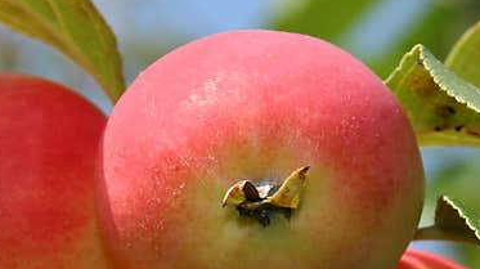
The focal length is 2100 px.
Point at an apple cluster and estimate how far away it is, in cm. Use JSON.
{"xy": [207, 247], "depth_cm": 28.2}
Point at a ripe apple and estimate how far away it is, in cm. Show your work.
Pixel: (260, 183)
Endpoints: (101, 178), (422, 188)
Span in pixels = sqrt((422 - 101)^2 + (188 - 178)^2) = 321 px
Real span ≈ 4.3 cm
Depth = focal length * real span / span in pixels = 2100 * 4.3 / 321 = 28.1 cm
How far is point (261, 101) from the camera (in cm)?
27.9
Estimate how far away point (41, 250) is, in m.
0.30
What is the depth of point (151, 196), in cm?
28.3
